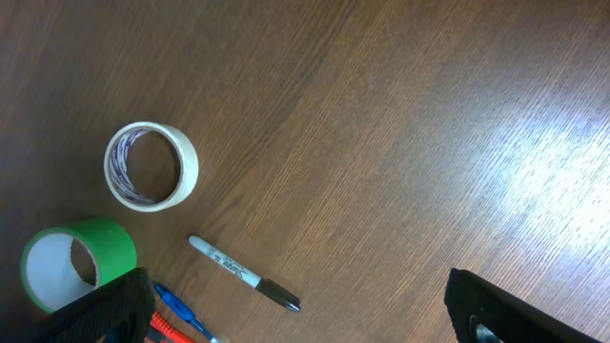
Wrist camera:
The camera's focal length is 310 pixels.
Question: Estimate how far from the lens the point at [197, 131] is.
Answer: ~32.2 centimetres.

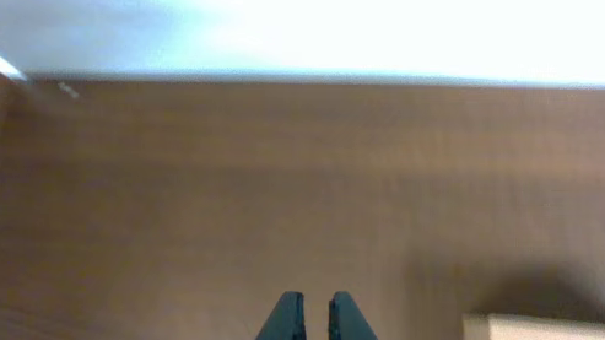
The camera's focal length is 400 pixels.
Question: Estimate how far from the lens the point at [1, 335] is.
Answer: ~53.5 centimetres.

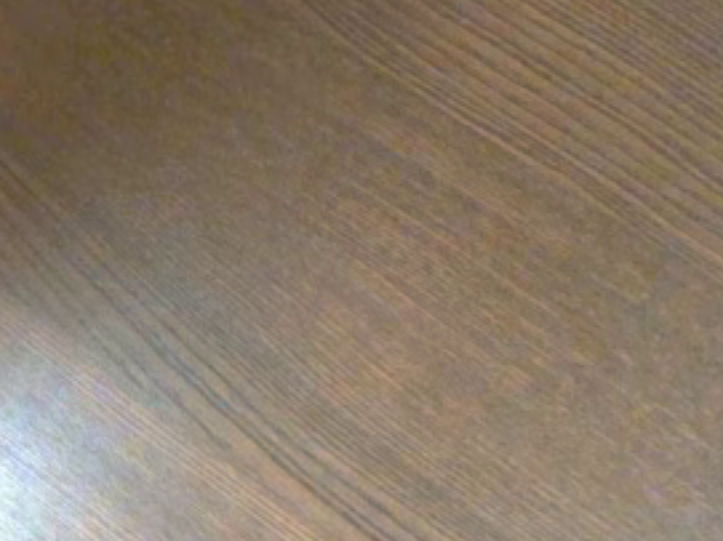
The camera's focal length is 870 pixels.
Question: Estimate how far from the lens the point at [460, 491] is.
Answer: ~35.4 centimetres.

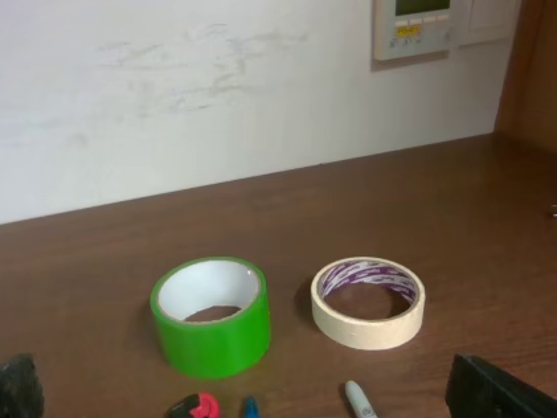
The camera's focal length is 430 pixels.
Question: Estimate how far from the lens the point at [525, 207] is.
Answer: ~50.8 centimetres.

